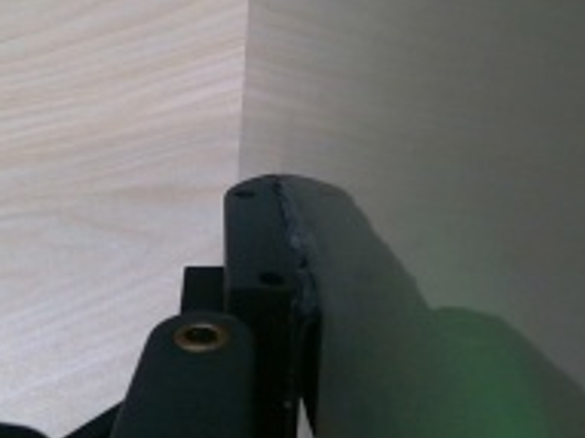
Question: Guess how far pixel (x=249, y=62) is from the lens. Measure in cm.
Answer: About 26.7 centimetres

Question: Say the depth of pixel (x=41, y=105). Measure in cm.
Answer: About 23.9 centimetres

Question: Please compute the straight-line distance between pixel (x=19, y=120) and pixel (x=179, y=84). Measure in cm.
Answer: About 6.1 centimetres

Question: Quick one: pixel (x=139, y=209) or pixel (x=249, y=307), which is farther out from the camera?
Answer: Pixel (x=139, y=209)

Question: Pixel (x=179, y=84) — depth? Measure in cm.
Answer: About 25.5 centimetres

